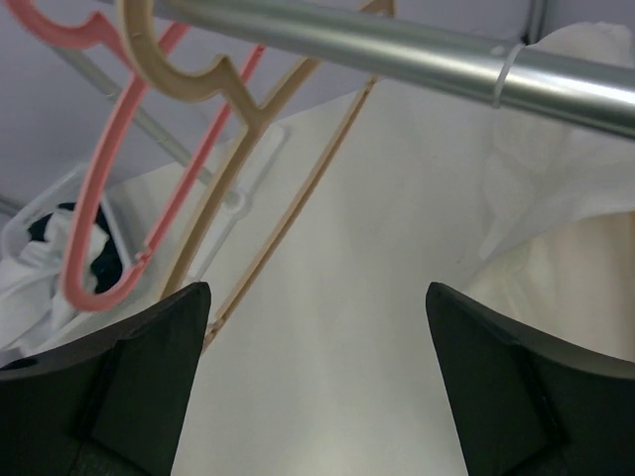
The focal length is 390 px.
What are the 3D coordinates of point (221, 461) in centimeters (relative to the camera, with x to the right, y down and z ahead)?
(-16.1, 35.3, 62.0)

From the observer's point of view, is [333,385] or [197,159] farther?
[333,385]

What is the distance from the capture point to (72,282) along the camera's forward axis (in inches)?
13.32

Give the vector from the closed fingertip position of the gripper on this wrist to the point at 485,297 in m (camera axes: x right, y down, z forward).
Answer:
(0.089, 0.010, 0.056)

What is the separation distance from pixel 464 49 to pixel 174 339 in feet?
0.41

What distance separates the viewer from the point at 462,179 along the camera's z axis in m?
0.66

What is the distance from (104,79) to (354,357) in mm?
509

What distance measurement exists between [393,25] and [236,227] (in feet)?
2.23

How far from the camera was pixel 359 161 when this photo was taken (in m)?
0.74

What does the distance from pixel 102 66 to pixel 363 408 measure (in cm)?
69.6

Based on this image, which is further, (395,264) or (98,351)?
(395,264)

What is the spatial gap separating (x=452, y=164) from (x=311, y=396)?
1.496 ft

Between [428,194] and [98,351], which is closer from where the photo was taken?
[98,351]

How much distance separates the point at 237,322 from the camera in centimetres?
70.0

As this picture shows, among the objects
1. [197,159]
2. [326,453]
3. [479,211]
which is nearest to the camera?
[197,159]

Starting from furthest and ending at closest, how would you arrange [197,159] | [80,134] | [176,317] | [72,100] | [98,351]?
[80,134]
[72,100]
[197,159]
[176,317]
[98,351]

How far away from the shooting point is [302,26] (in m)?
0.14

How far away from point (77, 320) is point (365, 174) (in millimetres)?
591

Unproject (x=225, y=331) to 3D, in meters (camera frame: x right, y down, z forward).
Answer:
(-0.173, 0.161, 0.701)

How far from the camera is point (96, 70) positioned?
17.44 inches

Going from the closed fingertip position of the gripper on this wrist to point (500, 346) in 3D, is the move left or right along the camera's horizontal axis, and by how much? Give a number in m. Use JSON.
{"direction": "right", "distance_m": 0.043}

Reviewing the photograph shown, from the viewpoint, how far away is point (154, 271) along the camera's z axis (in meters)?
0.80

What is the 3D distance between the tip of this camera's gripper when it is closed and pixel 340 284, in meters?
0.52

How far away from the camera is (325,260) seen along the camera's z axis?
2.256ft

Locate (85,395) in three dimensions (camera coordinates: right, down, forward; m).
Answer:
(-0.044, 0.029, 0.072)

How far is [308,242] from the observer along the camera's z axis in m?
0.71

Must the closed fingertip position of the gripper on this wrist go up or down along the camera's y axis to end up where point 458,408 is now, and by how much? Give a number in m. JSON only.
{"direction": "down", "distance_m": 0.031}
